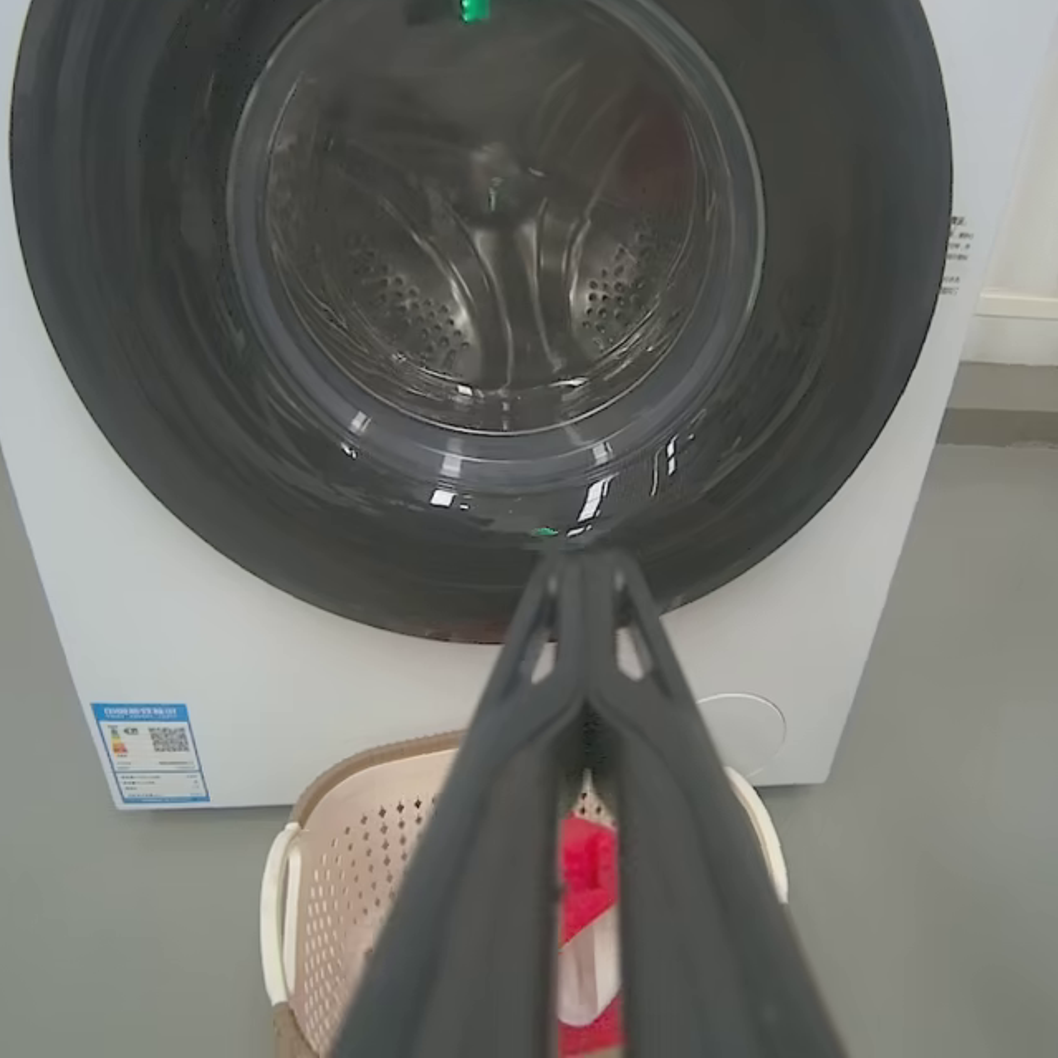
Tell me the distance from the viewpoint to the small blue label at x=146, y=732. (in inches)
22.5
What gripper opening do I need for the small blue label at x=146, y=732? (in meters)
0.066
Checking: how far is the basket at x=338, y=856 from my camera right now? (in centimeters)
51.3
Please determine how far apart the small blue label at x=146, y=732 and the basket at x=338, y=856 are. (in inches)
6.9
